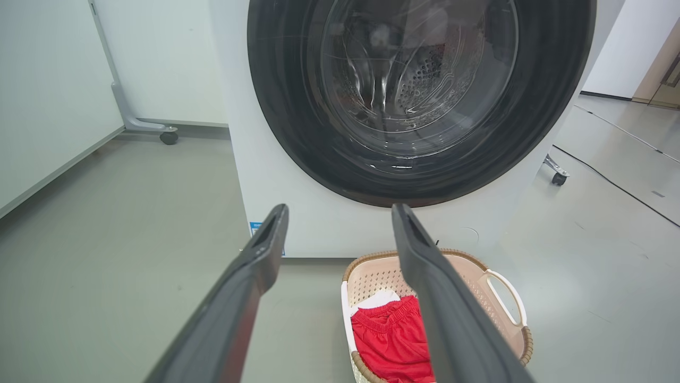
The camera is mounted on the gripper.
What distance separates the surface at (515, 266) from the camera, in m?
That's 0.76m.
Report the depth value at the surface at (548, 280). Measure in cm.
73cm.
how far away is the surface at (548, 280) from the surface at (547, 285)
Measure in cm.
Somewhere around 3cm.
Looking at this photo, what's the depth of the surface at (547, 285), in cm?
It's about 72cm away.
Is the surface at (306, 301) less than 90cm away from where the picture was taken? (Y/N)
Y
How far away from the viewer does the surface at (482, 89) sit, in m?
The camera is 0.44m from the surface at (482, 89).
